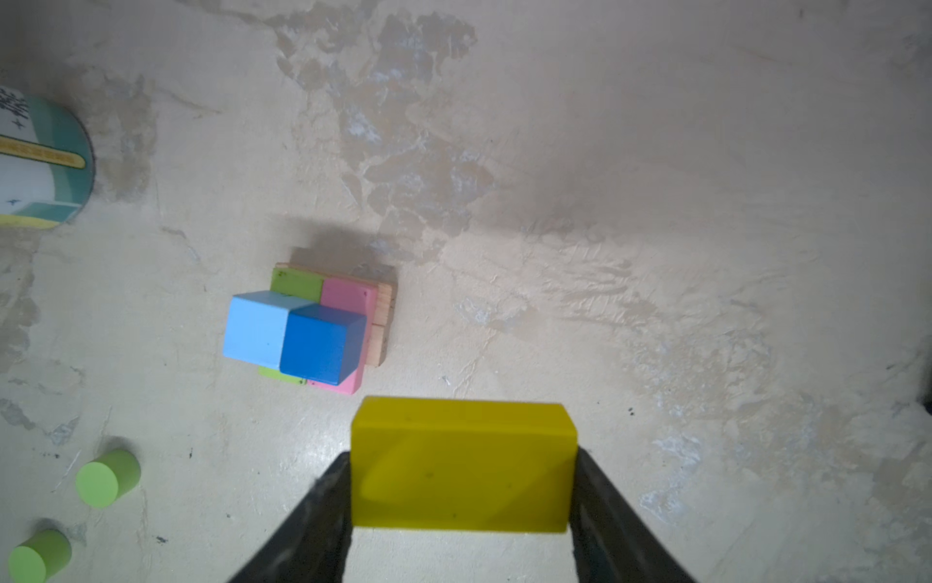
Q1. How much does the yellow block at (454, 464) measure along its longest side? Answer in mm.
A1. 60 mm

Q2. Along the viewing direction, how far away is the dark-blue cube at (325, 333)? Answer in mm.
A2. 159 mm

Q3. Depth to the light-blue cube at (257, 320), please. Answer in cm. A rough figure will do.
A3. 16 cm

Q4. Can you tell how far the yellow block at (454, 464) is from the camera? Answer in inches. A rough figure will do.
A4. 3 in

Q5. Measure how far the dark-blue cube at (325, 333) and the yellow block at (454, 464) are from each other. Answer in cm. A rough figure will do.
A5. 10 cm

